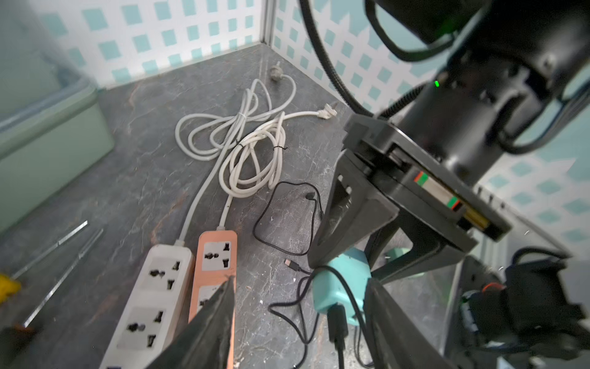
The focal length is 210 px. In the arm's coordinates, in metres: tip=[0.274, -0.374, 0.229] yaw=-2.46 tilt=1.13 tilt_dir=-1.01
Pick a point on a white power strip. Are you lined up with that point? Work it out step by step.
White power strip: at (146, 327)
Spot straight below the gripper: (256, 327)
Gap right in the image ≈ -0.115 m
Gap up in the image ≈ -0.003 m
Image right, in the arm's axes = (cos(yaw), sin(yaw)) = (cos(-2.46), sin(-2.46)) = (-0.777, -0.630)
Image up, in the arm's axes = (-sin(yaw), cos(yaw)) = (0.630, -0.777)
Move = gap right × image right + gap up × image up = -0.115 × (-0.777, -0.630) + (-0.003) × (0.630, -0.777) = (0.087, 0.075) m
Goal = tip + move = (0.274, -0.374) + (0.087, 0.075) = (0.361, -0.299) m
Length of the move = √(0.087² + 0.075²) = 0.115 m
Lined up (within 0.02 m)? 0.115 ≥ 0.02, so no
